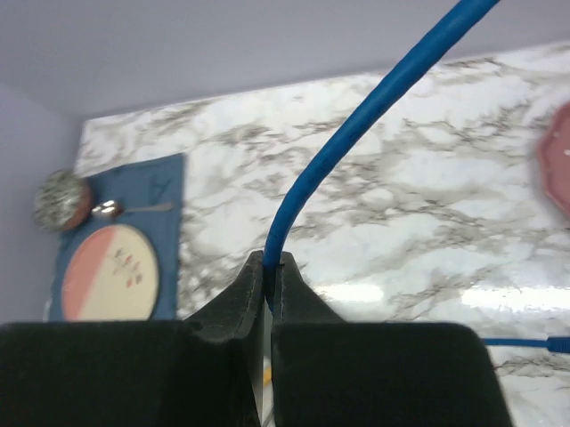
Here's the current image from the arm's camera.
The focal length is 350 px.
Where along the depth axis is the spot at pixel <338, 120>, counting from the camera?
A. 11.6 inches
B. 20.4 inches
B
what depth is the spot at pixel <468, 237> at
A. 16.4 inches
B. 8.8 inches
A
Who's closer to the camera, the spot at pixel <308, 73> or the spot at pixel <35, 205>?
A. the spot at pixel <35, 205>
B. the spot at pixel <308, 73>
B
the depth at the spot at pixel <146, 203>?
A. 40.8 inches
B. 117.6 inches
C. 69.3 inches
D. 24.0 inches
D
please estimate depth for the spot at pixel <261, 140>
A. 22.0 inches
B. 13.2 inches
A
